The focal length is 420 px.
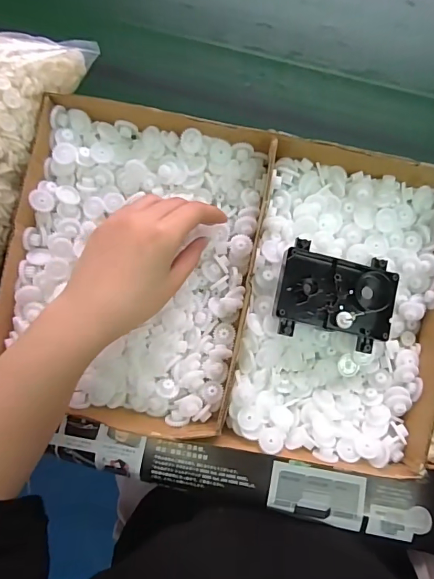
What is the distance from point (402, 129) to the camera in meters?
0.425

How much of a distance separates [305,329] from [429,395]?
0.118 meters

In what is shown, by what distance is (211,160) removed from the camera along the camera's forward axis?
1.255 feet

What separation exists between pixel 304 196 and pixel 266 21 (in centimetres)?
19.2

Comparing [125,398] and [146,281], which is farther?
[125,398]

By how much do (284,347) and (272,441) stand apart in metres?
0.081

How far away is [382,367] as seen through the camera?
14.36 inches

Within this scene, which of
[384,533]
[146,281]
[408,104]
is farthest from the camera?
[408,104]

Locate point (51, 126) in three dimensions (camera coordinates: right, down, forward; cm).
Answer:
(-14.4, -14.0, 38.5)

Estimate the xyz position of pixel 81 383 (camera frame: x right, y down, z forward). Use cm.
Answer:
(-11.7, 8.2, 36.4)

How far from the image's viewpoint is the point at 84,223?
393 mm

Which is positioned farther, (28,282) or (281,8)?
(281,8)

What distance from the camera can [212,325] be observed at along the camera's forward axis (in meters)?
0.379

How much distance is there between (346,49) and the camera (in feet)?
1.397

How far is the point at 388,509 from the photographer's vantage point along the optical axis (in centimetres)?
35.7

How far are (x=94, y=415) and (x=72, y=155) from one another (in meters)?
0.228

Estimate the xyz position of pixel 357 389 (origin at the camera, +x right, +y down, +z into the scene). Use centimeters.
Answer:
(12.7, 9.1, 36.4)

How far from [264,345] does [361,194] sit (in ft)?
0.517

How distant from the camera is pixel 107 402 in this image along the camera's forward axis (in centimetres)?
36.6

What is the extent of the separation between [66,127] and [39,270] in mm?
129

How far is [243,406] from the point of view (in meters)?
0.344

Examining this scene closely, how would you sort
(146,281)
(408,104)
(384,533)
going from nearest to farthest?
(146,281)
(384,533)
(408,104)

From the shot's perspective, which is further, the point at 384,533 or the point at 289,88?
the point at 289,88
